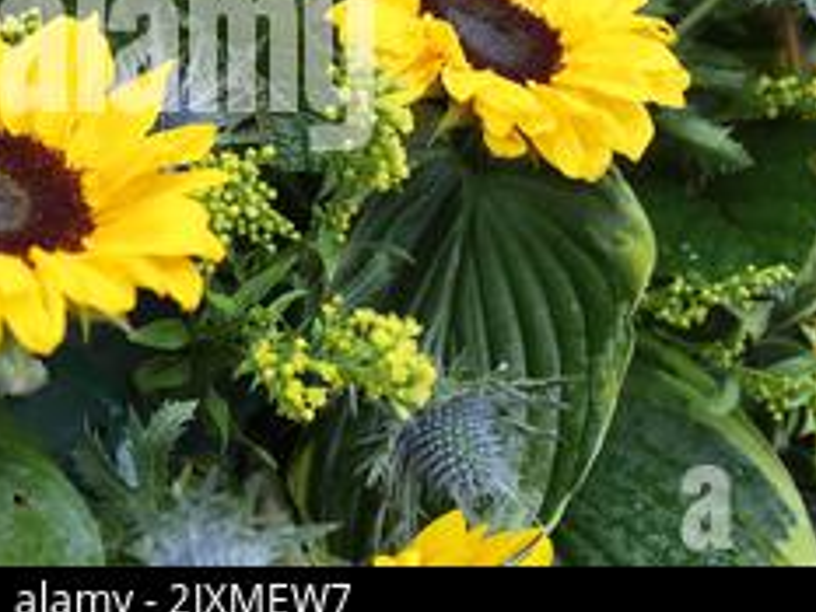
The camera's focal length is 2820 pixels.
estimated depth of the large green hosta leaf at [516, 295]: 0.770 m
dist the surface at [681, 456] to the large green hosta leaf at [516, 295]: 0.068 m
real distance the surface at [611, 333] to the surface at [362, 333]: 0.079 m
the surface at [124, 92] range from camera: 0.691 m
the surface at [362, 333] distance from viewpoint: 0.714 m
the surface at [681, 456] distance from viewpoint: 0.786 m
